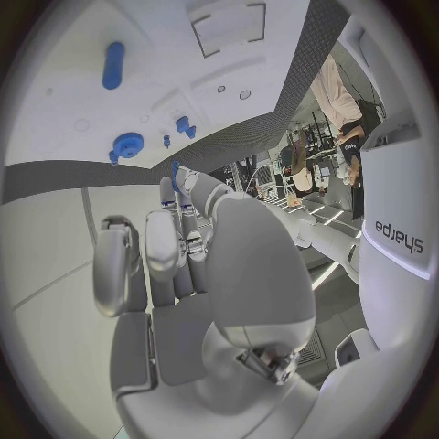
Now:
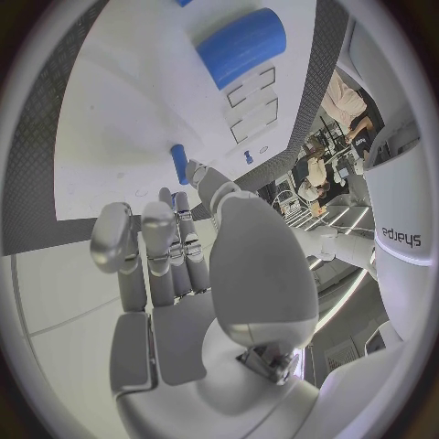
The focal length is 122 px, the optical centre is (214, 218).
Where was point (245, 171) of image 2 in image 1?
[220, 125]
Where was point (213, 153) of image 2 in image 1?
[182, 82]
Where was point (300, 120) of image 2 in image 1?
[291, 80]
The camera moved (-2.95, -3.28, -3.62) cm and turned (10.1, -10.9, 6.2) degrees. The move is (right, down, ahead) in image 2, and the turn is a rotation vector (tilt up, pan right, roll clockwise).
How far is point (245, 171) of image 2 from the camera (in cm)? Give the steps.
In image 1: (220, 125)
Lens distortion: too large to triangulate
Estimated depth ≈ 32.1 cm
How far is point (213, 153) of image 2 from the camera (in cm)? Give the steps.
In image 1: (182, 82)
Lens distortion: too large to triangulate
Estimated depth ≈ 19.1 cm
